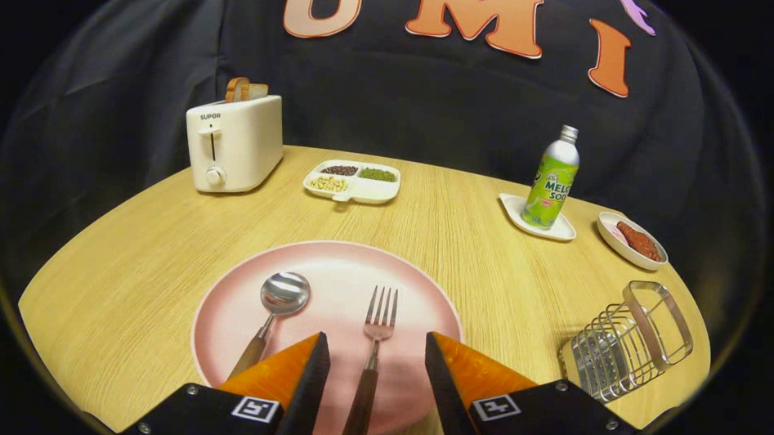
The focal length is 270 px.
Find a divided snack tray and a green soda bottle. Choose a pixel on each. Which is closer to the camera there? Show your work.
Divided snack tray: at (365, 190), depth ≈ 41.6 cm
Green soda bottle: at (557, 168), depth ≈ 32.2 cm
Comparison: 32.2 < 41.6
Answer: green soda bottle
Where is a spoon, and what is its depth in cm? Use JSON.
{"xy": [285, 289], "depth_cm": 21.4}
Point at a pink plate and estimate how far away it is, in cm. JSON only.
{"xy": [343, 268], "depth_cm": 25.7}
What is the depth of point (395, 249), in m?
0.310
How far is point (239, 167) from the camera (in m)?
0.361
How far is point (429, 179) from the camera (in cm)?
53.3
